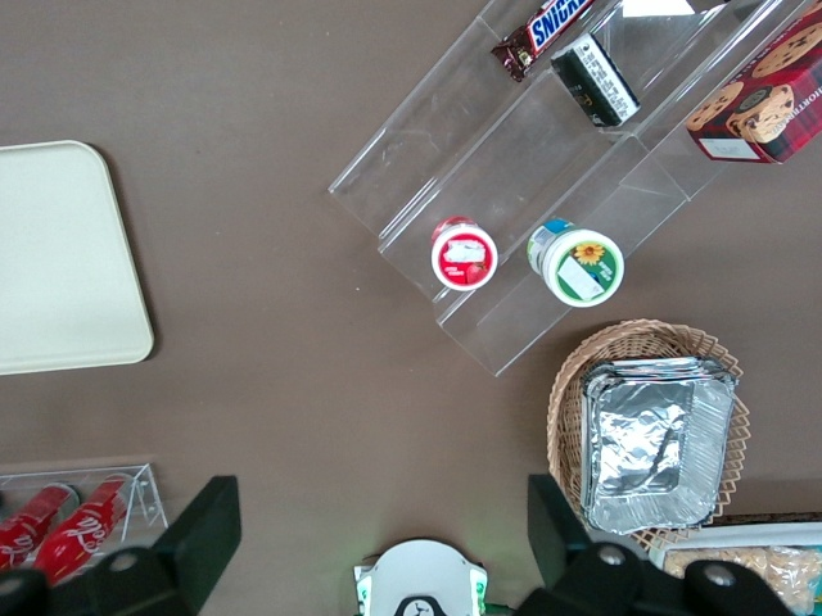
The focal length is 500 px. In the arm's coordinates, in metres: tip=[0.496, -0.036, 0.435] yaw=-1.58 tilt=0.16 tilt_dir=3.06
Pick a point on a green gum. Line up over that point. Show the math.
Green gum: at (577, 261)
Where the gripper would land: (413, 250)
Offset right in the image ≈ 0.121 m
Offset up in the image ≈ 0.025 m (measured parallel to the ground, though from here the point appears below the landing spot)
Image right, in the arm's axes = (cos(yaw), sin(yaw)) = (cos(-1.58), sin(-1.58)) = (-0.009, -1.000)
Image up, in the arm's axes = (-sin(yaw), cos(yaw)) = (1.000, -0.009)
Move = offset right × image right + offset up × image up = 0.121 × (-0.009, -1.000) + 0.025 × (1.000, -0.009) = (0.024, -0.121) m
Goal = tip + move = (0.496, -0.036) + (0.024, -0.121) = (0.520, -0.157) m
Length of the move = √(0.024² + (-0.121)²) = 0.123 m
Lined up to begin with (within 0.02 m)? 0.123 ≥ 0.02, so no
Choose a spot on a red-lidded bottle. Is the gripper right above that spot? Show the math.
Red-lidded bottle: at (463, 252)
Where the gripper would land: (413, 250)
Offset right in the image ≈ 0.044 m
Offset up in the image ≈ 0.022 m
Image right, in the arm's axes = (cos(yaw), sin(yaw)) = (cos(-1.58), sin(-1.58)) = (-0.009, -1.000)
Image up, in the arm's axes = (-sin(yaw), cos(yaw)) = (1.000, -0.009)
Move = offset right × image right + offset up × image up = 0.044 × (-0.009, -1.000) + 0.022 × (1.000, -0.009) = (0.022, -0.044) m
Goal = tip + move = (0.496, -0.036) + (0.022, -0.044) = (0.518, -0.080) m
Length of the move = √(0.022² + (-0.044)²) = 0.049 m
Lined up (within 0.02 m)? 0.049 ≥ 0.02, so no
